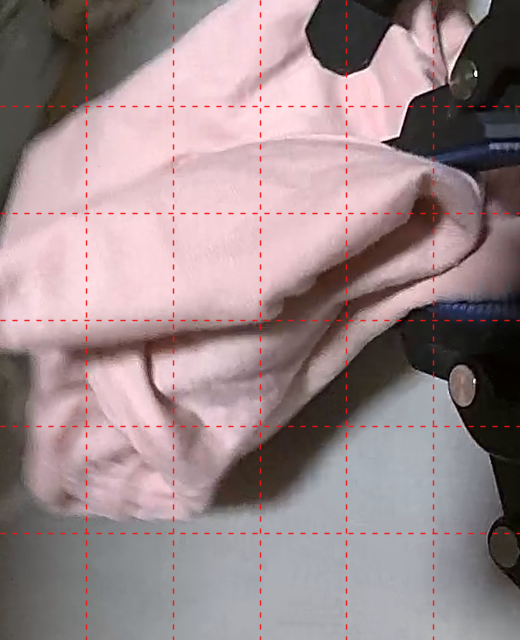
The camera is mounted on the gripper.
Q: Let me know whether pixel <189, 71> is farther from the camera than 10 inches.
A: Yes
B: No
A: B: No
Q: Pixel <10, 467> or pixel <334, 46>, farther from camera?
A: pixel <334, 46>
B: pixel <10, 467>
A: B: pixel <10, 467>
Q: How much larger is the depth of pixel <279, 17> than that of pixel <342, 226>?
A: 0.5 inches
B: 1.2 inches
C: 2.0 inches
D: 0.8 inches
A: C: 2.0 inches
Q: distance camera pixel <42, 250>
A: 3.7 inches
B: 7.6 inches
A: A: 3.7 inches
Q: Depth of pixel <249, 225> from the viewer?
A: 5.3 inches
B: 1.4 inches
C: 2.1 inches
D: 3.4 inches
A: D: 3.4 inches
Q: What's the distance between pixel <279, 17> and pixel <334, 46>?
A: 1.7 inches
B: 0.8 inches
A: B: 0.8 inches
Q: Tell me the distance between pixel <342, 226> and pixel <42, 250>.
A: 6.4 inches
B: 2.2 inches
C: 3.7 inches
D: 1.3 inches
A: B: 2.2 inches
